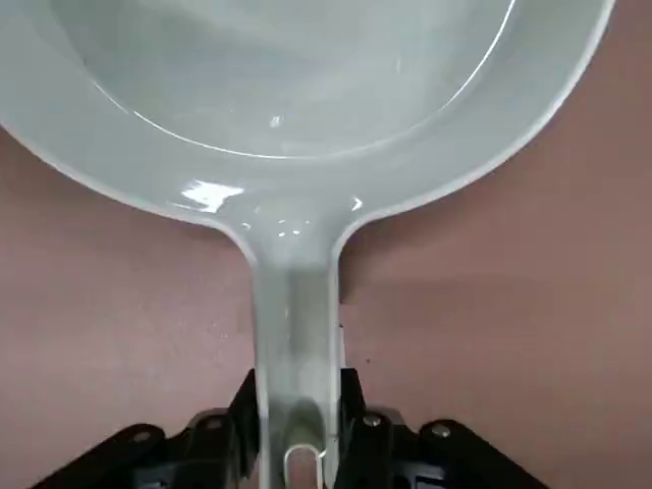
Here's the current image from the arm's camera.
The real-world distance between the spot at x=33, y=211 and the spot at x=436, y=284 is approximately 218 mm.
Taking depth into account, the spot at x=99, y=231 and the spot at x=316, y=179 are 120 mm apart.
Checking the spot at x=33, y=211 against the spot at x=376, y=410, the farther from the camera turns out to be the spot at x=33, y=211.
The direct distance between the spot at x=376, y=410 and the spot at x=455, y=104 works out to 132 mm.
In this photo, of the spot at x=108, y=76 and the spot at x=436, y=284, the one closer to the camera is the spot at x=108, y=76.
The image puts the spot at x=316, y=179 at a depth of 169 mm.
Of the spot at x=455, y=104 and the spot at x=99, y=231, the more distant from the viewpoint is the spot at x=99, y=231.
